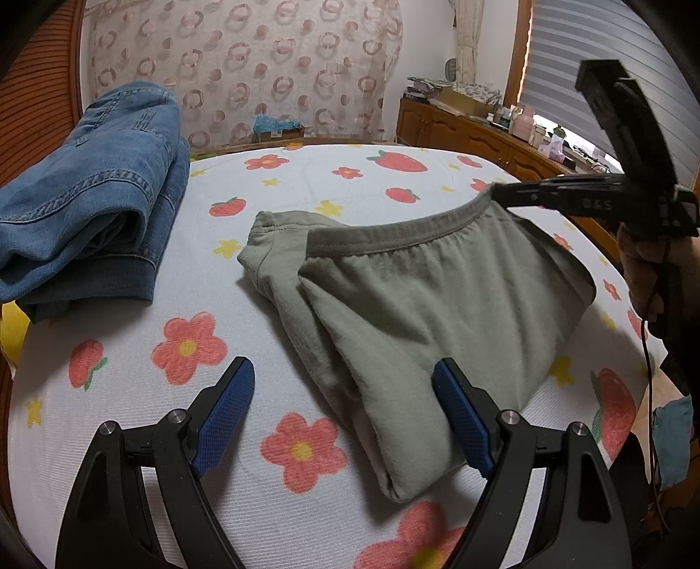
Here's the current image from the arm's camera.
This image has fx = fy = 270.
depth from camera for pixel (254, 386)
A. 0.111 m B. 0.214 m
A
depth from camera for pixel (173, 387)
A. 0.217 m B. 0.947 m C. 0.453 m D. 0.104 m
D
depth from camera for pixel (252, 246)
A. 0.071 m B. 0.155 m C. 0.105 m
B
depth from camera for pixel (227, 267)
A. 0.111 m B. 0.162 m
B
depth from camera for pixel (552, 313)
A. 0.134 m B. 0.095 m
A
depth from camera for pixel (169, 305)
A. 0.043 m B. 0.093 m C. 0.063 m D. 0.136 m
D
